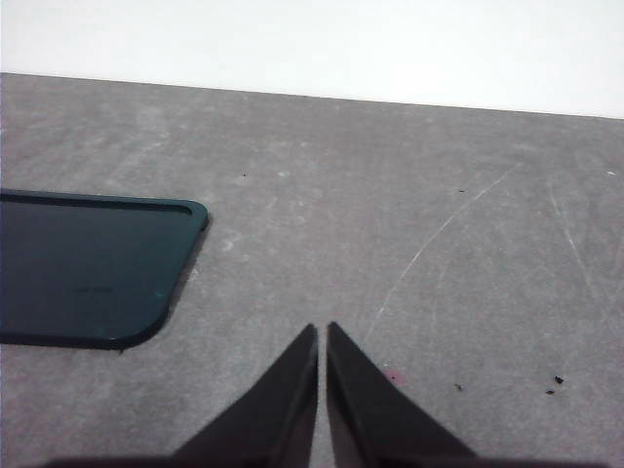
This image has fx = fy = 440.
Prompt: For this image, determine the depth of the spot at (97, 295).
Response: Maybe 0.287 m.

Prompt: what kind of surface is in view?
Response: a scuffed grey surface with scratches and small marks

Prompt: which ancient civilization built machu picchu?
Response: machu picchu was built by the inca.

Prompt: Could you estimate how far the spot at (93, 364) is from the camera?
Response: 0.247 m, roughly.

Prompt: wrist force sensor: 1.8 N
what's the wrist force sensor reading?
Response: the wrist force sensor reads 1.8 N.

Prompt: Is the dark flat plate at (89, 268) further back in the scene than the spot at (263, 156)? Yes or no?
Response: no

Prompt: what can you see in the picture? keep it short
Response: a dark flat tray-like object and dark gripper tips

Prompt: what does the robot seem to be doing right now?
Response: it doesn't seem to be handling anything yet, just hovering over a mostly bare surface with its gripper in view.

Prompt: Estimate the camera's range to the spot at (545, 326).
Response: 0.297 m, roughly.

